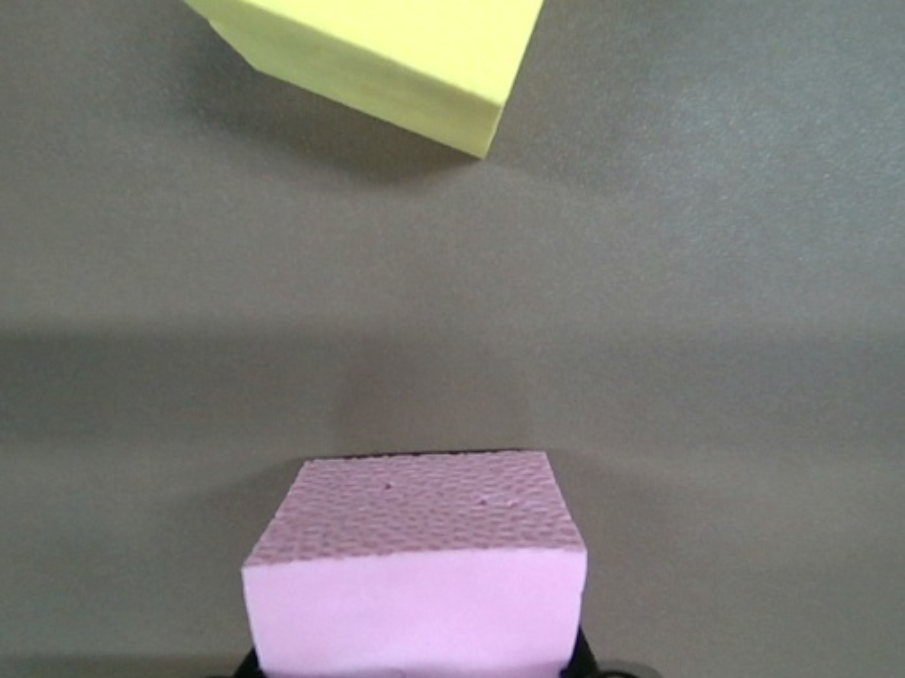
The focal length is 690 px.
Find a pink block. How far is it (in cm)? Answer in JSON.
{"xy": [416, 583], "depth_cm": 11.5}
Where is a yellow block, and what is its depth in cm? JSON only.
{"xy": [410, 34], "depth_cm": 10.7}
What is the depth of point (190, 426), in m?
0.178
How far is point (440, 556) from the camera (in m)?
0.115
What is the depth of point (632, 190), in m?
0.172
